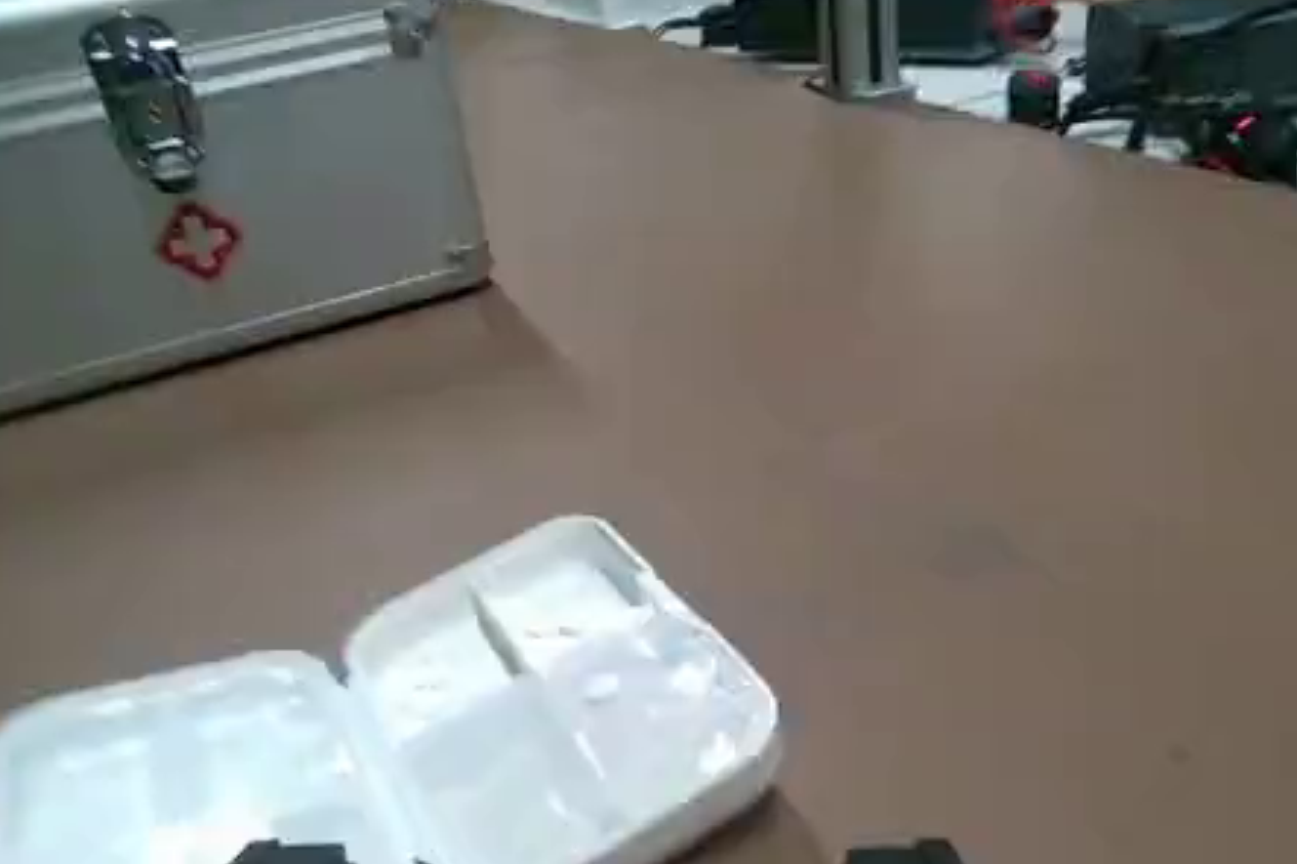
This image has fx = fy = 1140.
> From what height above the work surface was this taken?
The lens's height over the work surface is 18.0 cm.
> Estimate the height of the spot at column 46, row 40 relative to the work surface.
Relative to the work surface, the height of the spot at column 46, row 40 is 14.2 cm.
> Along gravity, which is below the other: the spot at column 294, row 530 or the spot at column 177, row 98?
The one that's lower is the spot at column 294, row 530.
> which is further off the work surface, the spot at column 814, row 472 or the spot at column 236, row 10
The one that's higher is the spot at column 236, row 10.
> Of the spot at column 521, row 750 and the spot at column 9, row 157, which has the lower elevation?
The one that's lower is the spot at column 521, row 750.
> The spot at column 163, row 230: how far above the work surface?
The spot at column 163, row 230 is 6.4 cm above the work surface.
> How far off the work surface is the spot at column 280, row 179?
Relative to the work surface, the height of the spot at column 280, row 179 is 7.4 cm.
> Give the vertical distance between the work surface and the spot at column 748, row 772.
Relative to the work surface, the height of the spot at column 748, row 772 is 2.1 cm.
